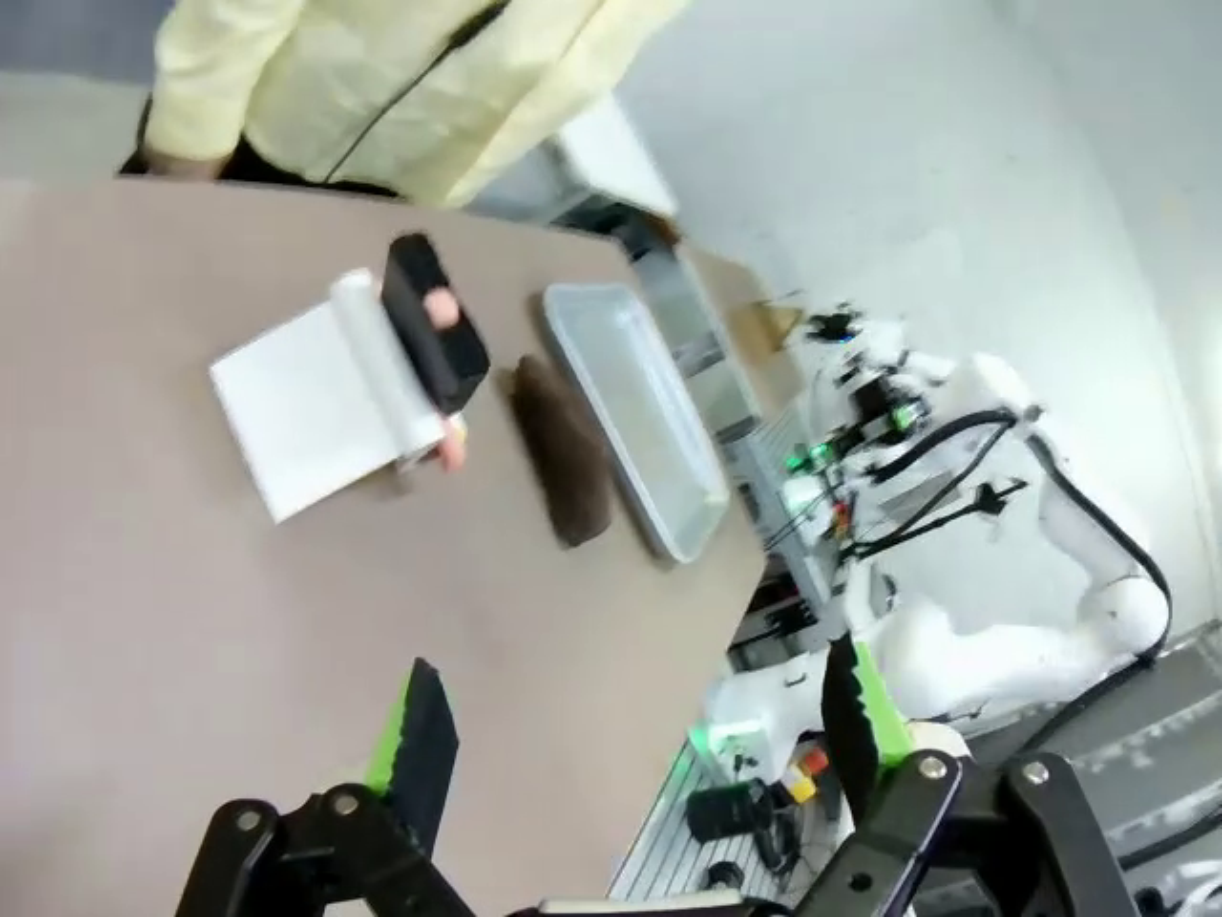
Is the breadth of the cloth smaller than 2 in?
no
Report the longest visible dimension of the cloth. Give it in inches.
7.1 in
the depth at the table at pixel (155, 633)? Give it in inches.
10.8 in
